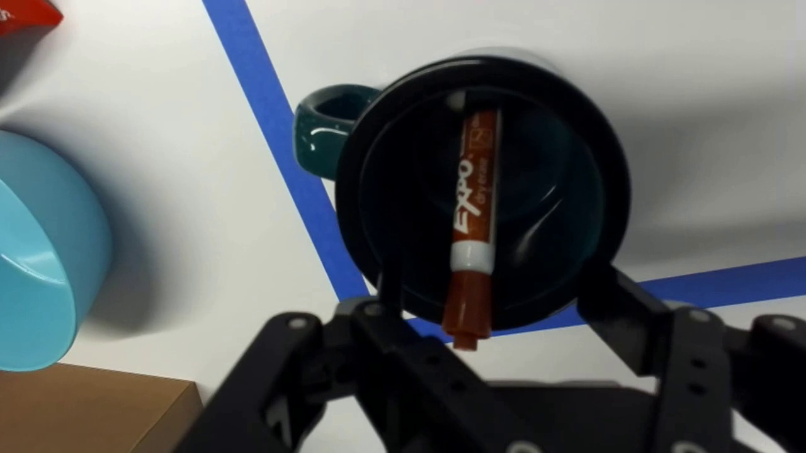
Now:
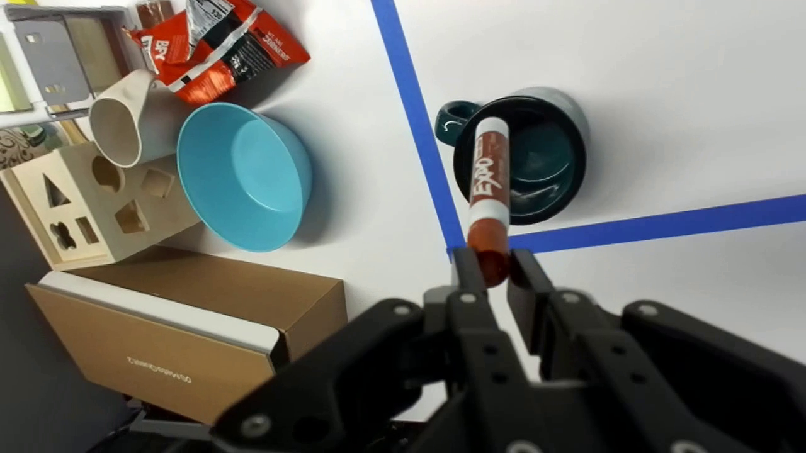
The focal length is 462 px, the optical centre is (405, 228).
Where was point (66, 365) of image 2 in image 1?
out of view
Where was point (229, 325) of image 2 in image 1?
out of view
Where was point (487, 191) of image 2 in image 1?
moved
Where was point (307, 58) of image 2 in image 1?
[57, 17]
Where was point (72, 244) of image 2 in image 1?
out of view
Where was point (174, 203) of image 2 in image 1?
out of view
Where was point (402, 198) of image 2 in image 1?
[268, 257]
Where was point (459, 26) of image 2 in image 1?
out of view
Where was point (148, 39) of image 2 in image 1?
out of view
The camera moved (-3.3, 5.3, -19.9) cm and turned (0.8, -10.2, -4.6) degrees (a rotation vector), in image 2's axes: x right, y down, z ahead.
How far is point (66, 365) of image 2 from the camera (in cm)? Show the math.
Match in image 1: out of view, so can't triangulate
Depth ~ 74.1 cm
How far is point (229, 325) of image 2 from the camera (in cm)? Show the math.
Match in image 1: out of view, so can't triangulate
Depth ~ 52.5 cm
